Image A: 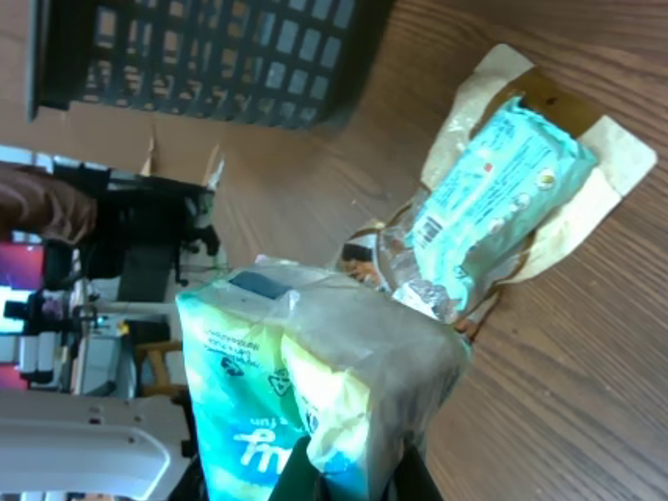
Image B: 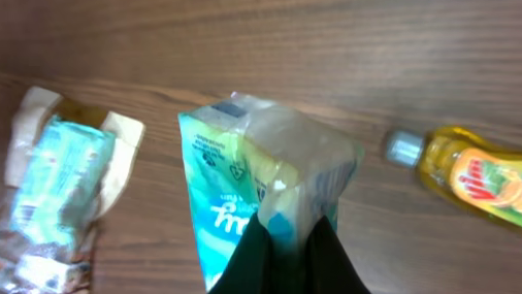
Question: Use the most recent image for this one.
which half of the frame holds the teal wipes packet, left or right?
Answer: Left.

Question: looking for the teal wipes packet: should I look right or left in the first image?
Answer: Right.

